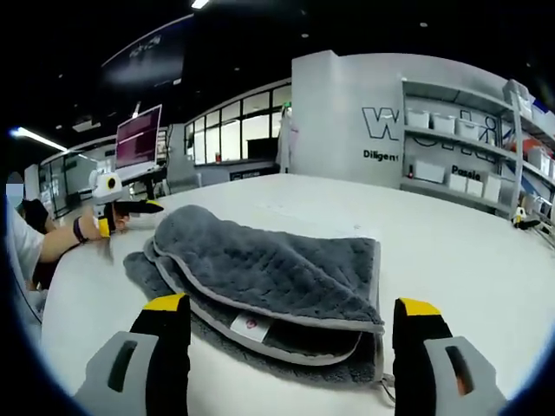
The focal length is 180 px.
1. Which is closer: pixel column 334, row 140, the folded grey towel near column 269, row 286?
the folded grey towel near column 269, row 286
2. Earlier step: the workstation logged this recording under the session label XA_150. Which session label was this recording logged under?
XA_150
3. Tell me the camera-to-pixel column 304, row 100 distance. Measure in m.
2.44 meters
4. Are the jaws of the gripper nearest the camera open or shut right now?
The gripper is open, with its two jaws spread apart.
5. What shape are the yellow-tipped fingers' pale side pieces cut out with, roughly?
Elongated slots with rounded ends
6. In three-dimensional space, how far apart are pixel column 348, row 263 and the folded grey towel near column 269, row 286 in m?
0.09 meters
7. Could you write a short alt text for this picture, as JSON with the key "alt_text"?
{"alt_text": "Wide-angle gripper view of a folded grey cloth on a white table, with shelves and a monitor in the background"}
